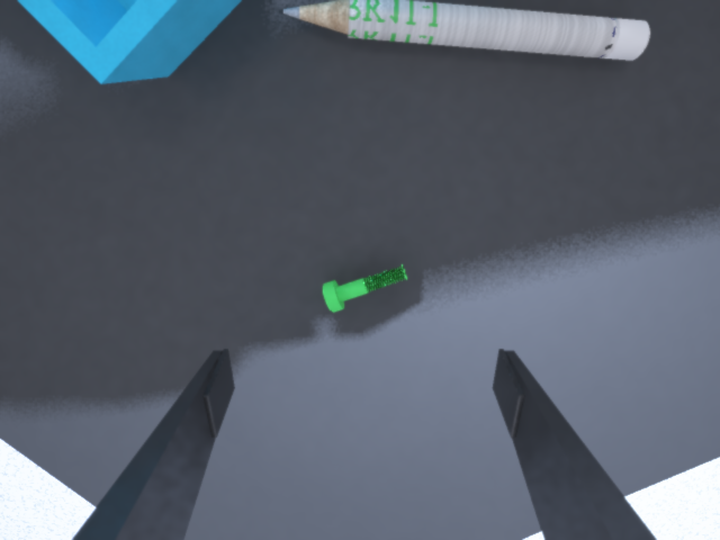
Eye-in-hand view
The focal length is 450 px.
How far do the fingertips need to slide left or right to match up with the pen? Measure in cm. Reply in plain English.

It's 3.3 centimetres to the right.

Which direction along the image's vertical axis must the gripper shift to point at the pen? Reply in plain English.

Up, as the camera sees it.

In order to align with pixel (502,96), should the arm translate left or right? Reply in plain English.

Going by the photo, right.

